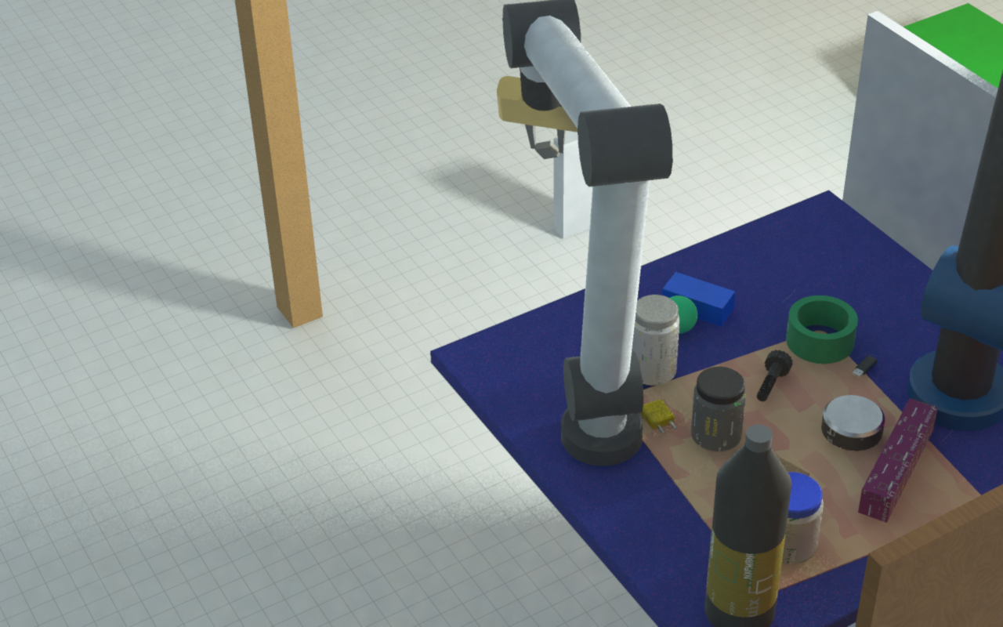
**Question:** Need depth of the jar near (718, 409) from the camera. Report lengths in m. No need to be exact.
**Answer:** 2.3

**Question:** Tell me the distance between the plug near (657, 414) and the spot at pixel (371, 287). Report lengths in m. No need to be exact.
**Answer:** 1.6

**Question:** Does the spot at pixel (371, 287) appear closer to the camera than the plug near (657, 414) in this picture? Return a boolean.
**Answer:** false

